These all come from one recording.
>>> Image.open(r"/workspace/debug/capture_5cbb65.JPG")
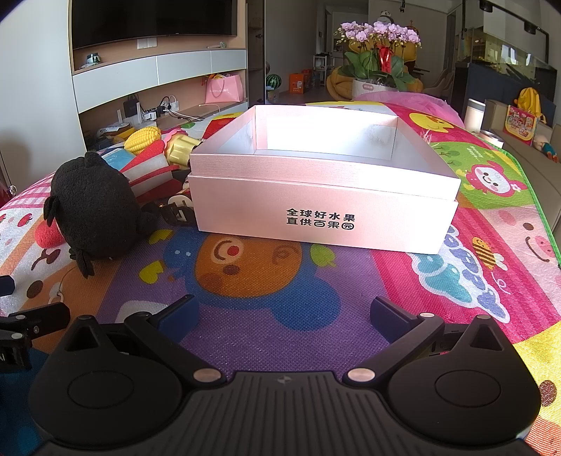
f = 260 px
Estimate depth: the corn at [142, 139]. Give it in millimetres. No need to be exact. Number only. 268
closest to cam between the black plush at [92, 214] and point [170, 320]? point [170, 320]
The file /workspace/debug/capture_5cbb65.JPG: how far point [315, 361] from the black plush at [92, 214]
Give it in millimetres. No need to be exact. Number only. 173
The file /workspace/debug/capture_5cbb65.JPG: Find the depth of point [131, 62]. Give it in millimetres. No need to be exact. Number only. 982
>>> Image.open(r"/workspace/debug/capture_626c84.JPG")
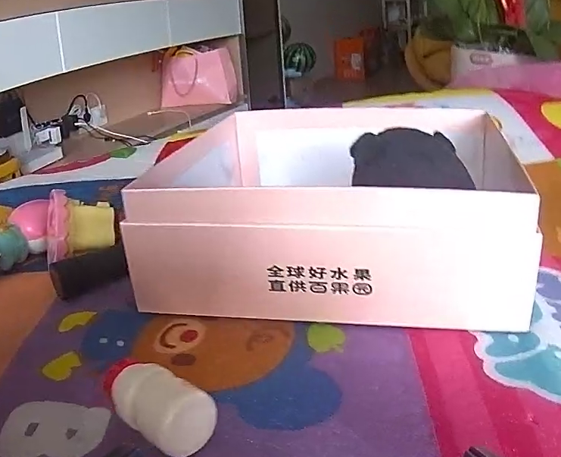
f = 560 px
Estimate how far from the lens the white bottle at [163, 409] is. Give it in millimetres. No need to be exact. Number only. 185
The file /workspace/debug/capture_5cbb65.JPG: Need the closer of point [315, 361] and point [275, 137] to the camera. point [315, 361]
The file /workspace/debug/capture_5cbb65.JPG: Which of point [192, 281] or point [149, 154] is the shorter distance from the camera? point [192, 281]
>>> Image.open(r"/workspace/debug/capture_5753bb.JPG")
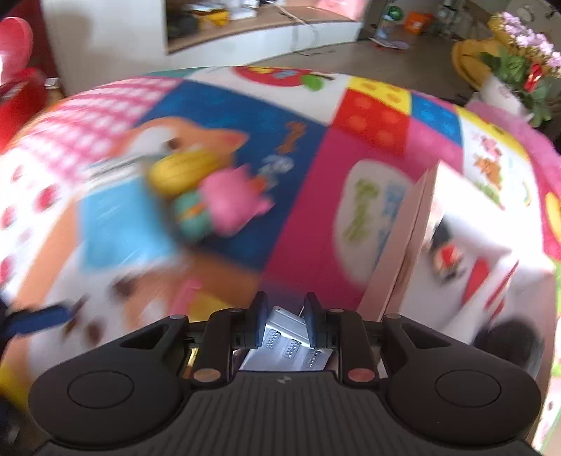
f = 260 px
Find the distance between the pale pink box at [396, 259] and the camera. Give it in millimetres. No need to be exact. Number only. 167
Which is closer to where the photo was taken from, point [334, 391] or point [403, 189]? point [334, 391]
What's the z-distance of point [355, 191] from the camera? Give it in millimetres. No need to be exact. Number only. 238
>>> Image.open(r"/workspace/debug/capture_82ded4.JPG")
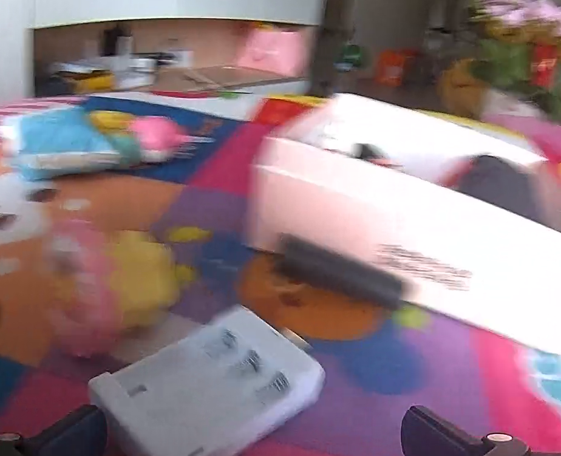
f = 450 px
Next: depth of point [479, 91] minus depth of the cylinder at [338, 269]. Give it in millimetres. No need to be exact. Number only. 1475
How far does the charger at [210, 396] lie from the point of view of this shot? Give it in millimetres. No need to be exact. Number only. 128
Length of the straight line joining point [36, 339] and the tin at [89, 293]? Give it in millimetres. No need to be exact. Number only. 49
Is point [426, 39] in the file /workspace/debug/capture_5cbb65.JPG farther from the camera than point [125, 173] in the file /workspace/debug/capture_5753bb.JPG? yes
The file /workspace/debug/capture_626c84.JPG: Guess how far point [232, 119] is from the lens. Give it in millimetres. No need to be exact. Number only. 430
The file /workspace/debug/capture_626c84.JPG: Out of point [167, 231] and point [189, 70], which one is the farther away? point [189, 70]
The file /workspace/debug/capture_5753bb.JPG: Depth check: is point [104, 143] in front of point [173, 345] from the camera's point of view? no
